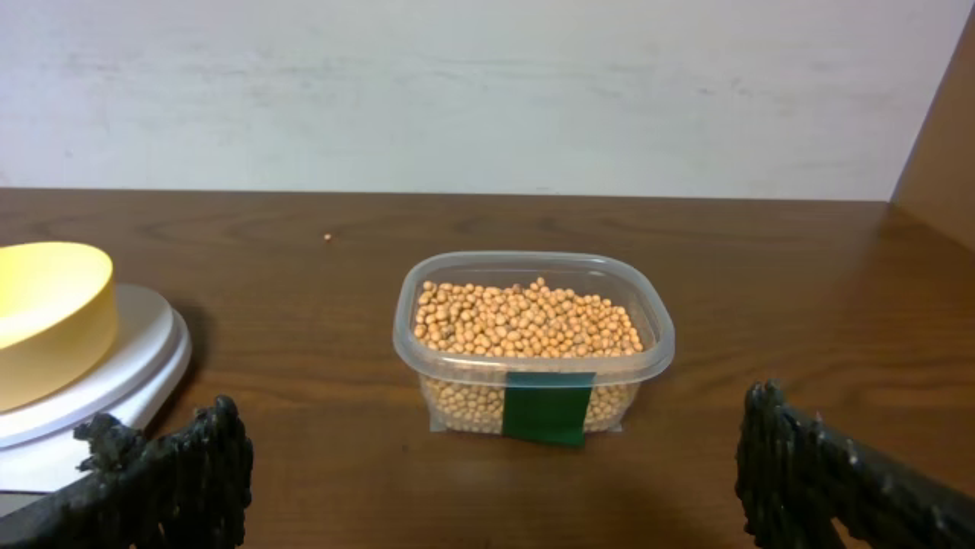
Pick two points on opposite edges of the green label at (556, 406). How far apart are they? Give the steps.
Real size ≈ 4.5 cm
Opposite edges: (505, 401), (585, 410)
Apparent size = sqrt((585 - 505)^2 + (410 - 401)^2) = 81 px
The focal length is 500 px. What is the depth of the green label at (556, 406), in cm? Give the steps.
Depth = focal length * real size / apparent size = 500 * 4.5 / 81 = 27.8 cm
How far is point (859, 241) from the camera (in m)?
0.54
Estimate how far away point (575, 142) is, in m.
0.59
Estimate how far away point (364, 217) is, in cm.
55.3
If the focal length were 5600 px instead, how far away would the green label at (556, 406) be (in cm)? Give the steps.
Depth = focal length * real size / apparent size = 5600 * 4.5 / 81 = 311.1 cm
